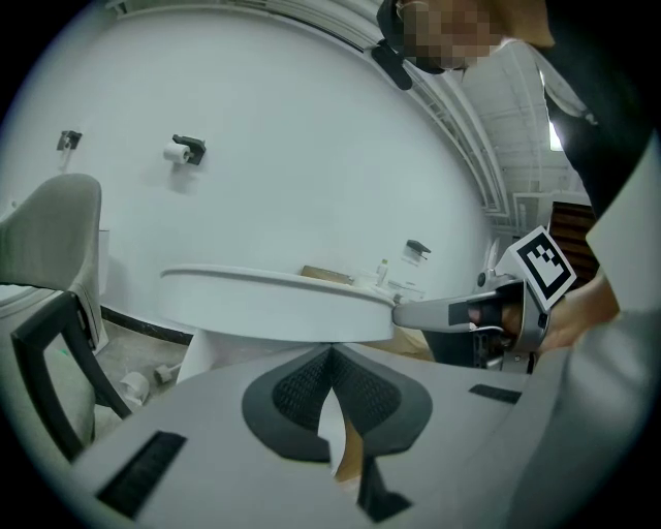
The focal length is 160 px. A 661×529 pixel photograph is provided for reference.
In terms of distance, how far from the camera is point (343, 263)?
1.034m

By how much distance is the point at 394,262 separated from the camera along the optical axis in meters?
1.249

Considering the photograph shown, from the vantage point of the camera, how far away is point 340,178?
90.4 cm

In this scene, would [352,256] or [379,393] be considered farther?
[352,256]

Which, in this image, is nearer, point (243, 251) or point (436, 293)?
point (243, 251)

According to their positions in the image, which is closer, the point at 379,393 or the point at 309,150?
the point at 379,393

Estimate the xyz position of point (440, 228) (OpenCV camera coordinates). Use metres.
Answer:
(1.252, -0.407, 1.496)

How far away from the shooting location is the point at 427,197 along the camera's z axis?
1.302 meters

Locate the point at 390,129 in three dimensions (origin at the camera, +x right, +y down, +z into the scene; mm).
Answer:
(517, -1116, 991)

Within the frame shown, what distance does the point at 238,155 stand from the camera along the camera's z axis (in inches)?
25.28

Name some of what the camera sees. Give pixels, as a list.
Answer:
- lid (271, 300)

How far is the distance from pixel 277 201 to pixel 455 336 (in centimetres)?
87.3

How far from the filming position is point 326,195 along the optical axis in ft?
2.926

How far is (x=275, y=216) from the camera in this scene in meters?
0.794

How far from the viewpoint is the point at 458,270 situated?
6.297 ft

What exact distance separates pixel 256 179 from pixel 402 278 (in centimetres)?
134.1

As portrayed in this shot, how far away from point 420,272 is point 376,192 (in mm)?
939

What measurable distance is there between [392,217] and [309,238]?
703 mm
